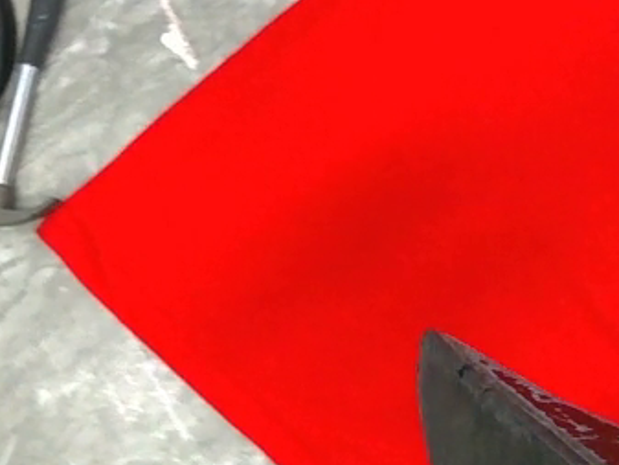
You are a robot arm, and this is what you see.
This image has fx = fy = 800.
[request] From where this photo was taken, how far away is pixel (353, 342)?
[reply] 40.6 cm
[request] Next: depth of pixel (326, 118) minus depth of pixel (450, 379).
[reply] 28.1 cm
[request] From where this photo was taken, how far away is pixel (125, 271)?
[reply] 40.6 cm
